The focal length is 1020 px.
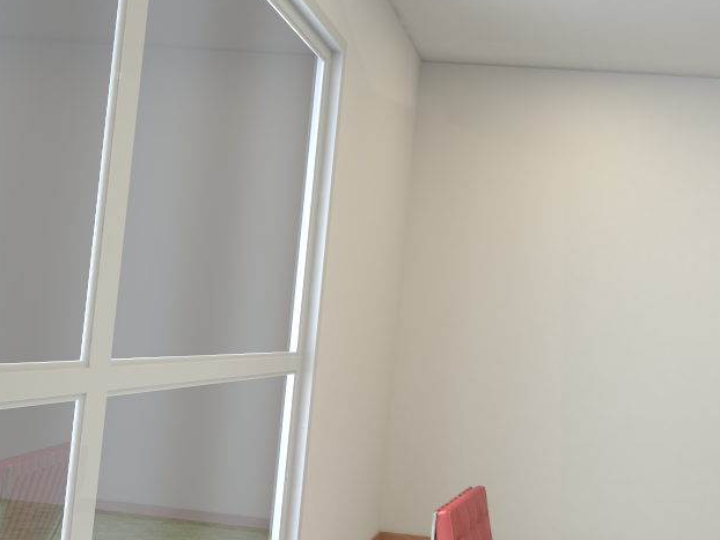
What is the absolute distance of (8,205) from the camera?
88.4 inches

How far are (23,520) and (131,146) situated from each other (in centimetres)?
98

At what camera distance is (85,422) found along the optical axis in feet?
8.65

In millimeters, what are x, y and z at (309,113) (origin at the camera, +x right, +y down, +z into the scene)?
(-214, -675, 4467)

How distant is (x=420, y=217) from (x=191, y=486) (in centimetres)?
357

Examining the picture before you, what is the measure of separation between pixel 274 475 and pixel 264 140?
4.75ft

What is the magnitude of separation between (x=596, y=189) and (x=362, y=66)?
6.91 ft

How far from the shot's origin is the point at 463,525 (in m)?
3.61

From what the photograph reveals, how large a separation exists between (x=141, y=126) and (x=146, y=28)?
0.26 metres

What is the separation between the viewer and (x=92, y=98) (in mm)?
2563

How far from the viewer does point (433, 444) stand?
6.59m

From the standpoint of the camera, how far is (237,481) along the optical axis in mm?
3909

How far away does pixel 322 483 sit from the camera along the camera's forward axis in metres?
4.97

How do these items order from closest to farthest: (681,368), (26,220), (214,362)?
(26,220) < (214,362) < (681,368)

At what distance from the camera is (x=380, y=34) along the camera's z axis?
5.44m

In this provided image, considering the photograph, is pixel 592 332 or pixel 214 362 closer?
pixel 214 362

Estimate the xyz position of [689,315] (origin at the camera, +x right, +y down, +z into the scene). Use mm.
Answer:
(2077, 285, 6317)

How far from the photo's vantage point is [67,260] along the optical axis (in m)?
2.51

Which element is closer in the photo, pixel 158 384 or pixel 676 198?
pixel 158 384

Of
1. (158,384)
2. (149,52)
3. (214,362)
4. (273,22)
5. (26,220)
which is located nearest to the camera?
(26,220)

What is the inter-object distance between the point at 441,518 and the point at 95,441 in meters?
1.31

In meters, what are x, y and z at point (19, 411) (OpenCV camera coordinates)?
(-0.75, 0.31, 2.35)

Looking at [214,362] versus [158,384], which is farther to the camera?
[214,362]
